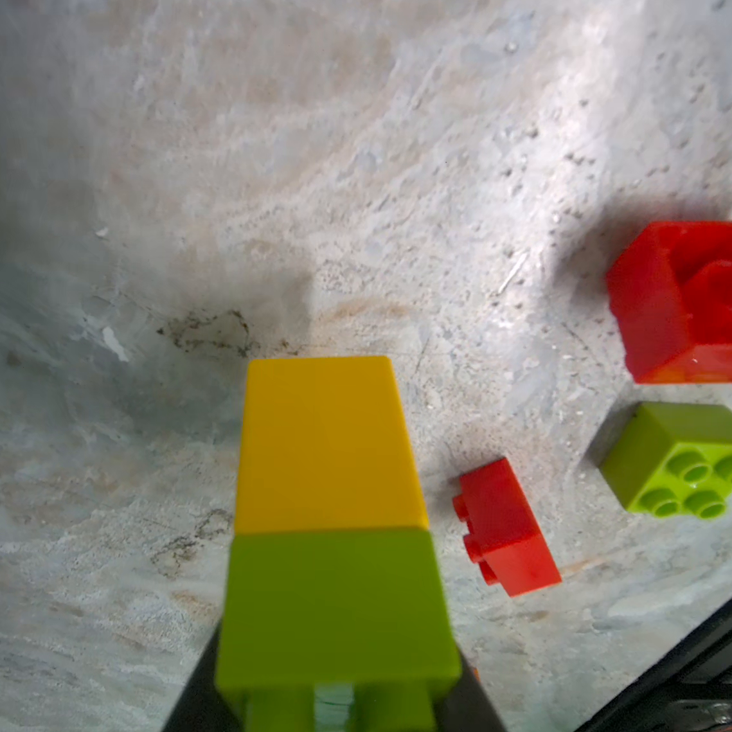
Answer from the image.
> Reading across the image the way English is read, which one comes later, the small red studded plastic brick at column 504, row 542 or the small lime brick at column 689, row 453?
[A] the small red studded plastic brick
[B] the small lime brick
[B]
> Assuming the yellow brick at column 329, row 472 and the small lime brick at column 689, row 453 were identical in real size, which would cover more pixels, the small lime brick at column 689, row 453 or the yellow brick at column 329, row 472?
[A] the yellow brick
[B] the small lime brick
[A]
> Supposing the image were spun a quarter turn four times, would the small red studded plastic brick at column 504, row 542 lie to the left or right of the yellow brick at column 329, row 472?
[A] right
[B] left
[A]
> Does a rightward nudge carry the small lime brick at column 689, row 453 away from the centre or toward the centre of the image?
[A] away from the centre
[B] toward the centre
[A]
